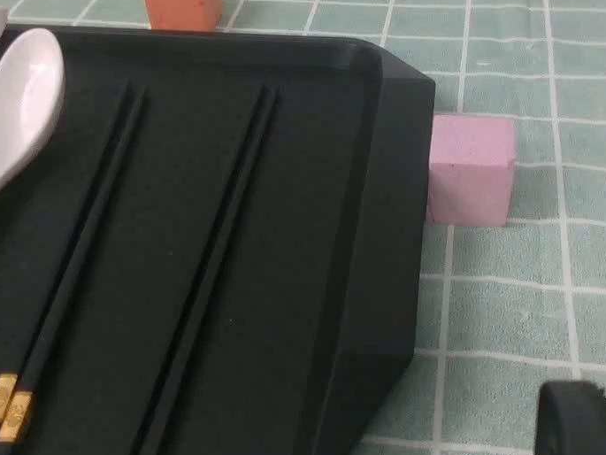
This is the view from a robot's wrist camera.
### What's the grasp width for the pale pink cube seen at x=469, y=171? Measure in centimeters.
3.6 centimeters.

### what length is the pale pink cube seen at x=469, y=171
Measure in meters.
0.051 meters.

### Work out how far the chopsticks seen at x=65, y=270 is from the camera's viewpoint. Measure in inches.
13.8 inches.

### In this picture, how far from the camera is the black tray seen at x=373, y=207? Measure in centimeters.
33.2 centimeters.

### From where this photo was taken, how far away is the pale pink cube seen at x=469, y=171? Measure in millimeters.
350 millimeters.

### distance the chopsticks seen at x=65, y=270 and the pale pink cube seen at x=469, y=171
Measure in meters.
0.181 meters.

